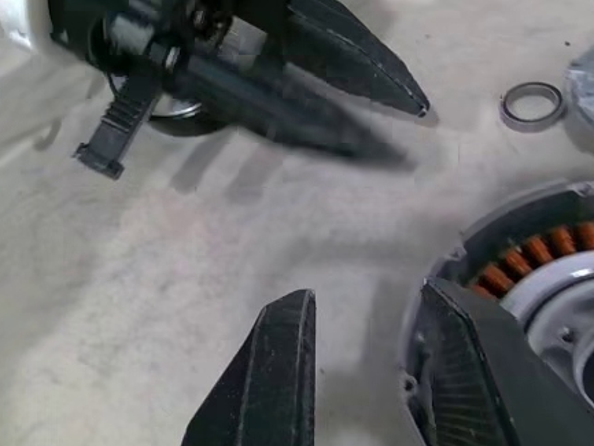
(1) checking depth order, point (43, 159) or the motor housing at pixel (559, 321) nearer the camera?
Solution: The motor housing at pixel (559, 321)
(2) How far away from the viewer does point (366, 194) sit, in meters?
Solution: ~0.175 meters
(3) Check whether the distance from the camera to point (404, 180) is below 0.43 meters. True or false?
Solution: True
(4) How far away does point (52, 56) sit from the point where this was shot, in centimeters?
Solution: ~15.0 centimeters
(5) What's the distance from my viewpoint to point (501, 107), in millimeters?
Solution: ~173 millimeters
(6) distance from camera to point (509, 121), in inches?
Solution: ~6.7 inches
